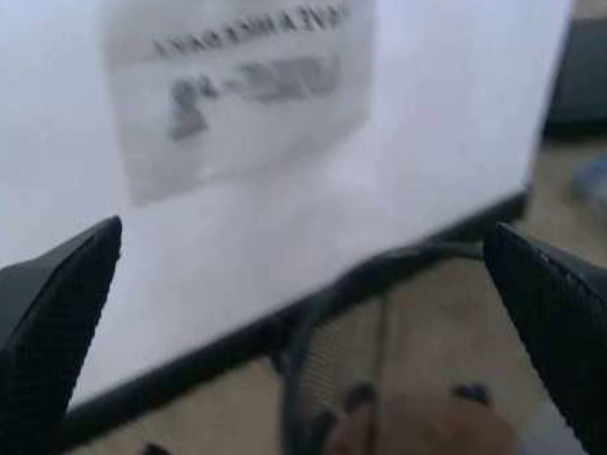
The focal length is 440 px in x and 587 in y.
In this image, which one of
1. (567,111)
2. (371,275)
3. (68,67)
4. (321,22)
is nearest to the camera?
(68,67)

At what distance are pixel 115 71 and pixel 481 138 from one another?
1.759 ft

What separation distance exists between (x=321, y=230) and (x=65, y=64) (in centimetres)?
34.4

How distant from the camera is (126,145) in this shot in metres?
0.411

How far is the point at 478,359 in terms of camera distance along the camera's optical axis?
2.059 feet

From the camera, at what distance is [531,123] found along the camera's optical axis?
0.743 m

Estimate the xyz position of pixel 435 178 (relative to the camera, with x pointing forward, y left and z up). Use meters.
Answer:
(0.671, -0.195, 0.054)

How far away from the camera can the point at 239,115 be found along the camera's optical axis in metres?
0.459

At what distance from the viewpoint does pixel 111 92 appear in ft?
1.265

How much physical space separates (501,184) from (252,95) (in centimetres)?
50.1

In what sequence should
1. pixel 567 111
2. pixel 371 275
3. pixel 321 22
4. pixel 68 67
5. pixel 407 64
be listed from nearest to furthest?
pixel 68 67, pixel 321 22, pixel 407 64, pixel 371 275, pixel 567 111

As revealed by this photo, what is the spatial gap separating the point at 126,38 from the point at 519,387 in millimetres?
567

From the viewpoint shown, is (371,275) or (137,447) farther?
(371,275)

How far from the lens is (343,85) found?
1.669ft

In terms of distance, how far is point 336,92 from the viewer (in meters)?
0.506

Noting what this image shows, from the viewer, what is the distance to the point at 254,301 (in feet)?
1.901

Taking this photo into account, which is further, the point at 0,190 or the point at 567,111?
the point at 567,111

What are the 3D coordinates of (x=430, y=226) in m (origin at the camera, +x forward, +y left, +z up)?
(0.713, -0.199, 0.000)

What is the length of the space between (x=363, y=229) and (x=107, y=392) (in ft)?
1.222

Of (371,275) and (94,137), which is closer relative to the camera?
(94,137)

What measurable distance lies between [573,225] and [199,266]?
68.4cm

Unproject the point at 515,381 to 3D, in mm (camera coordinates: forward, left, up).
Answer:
(607, -280, -153)

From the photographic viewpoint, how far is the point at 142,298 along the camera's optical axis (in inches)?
19.21
